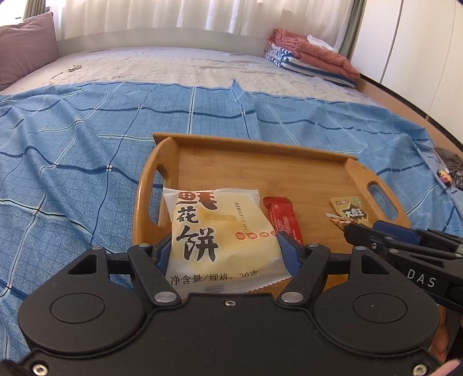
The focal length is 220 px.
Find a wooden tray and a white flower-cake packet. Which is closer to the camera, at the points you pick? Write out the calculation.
Wooden tray: at (309, 176), depth ≈ 31.9 cm
White flower-cake packet: at (225, 247), depth ≈ 13.0 cm
Depths: 13.0 < 31.9
Closer to the camera: white flower-cake packet
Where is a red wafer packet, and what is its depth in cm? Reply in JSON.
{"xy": [282, 217], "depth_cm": 22.4}
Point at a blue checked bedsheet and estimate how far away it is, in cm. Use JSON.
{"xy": [76, 145], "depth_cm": 27.7}
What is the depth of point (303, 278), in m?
0.070
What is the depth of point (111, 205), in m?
0.214
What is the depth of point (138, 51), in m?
0.993
